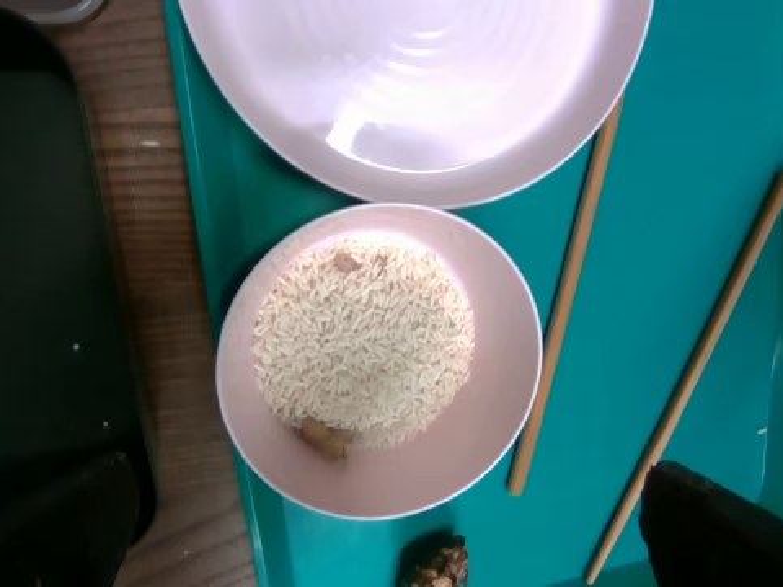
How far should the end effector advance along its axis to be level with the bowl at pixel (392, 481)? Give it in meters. roughly 0.090 m
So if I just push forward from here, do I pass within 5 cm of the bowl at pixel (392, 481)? no
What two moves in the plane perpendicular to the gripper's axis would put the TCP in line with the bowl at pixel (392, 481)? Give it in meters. 0.001 m right, 0.091 m down
